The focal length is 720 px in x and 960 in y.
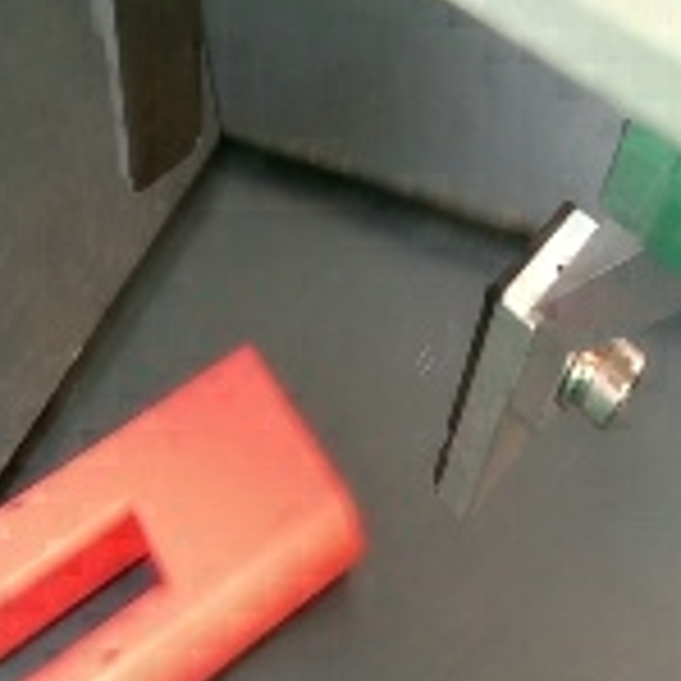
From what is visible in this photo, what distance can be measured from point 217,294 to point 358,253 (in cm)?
5.6

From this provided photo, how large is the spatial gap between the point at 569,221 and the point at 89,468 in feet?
0.464

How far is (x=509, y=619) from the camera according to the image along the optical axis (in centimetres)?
20.3

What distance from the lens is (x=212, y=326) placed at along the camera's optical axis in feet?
0.862

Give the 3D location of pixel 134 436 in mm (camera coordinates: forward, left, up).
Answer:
(205, 61, -21)

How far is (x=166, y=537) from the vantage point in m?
0.187

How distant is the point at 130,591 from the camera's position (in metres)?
0.204

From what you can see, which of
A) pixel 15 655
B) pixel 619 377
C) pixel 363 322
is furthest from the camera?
pixel 363 322

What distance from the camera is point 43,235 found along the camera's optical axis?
0.793 ft

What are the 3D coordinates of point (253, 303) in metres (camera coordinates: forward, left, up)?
(0.269, 0.033, 0.010)

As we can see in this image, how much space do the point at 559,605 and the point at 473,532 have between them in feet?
0.093

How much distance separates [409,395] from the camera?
247mm

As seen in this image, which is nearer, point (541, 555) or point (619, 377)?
point (619, 377)

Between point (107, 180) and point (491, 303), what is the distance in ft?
0.624

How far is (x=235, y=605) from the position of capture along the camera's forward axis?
178 mm

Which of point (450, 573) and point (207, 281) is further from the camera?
point (207, 281)

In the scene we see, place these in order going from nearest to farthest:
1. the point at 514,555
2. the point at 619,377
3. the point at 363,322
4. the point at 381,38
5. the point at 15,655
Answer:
the point at 619,377 → the point at 15,655 → the point at 514,555 → the point at 363,322 → the point at 381,38

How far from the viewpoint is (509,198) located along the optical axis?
27.8cm

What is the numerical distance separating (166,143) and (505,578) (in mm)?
130

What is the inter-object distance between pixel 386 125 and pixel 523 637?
15.7 centimetres

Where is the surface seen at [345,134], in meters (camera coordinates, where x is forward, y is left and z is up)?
(0.295, -0.001, 0.061)

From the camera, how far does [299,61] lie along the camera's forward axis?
30.0 cm

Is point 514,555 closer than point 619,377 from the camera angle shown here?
No
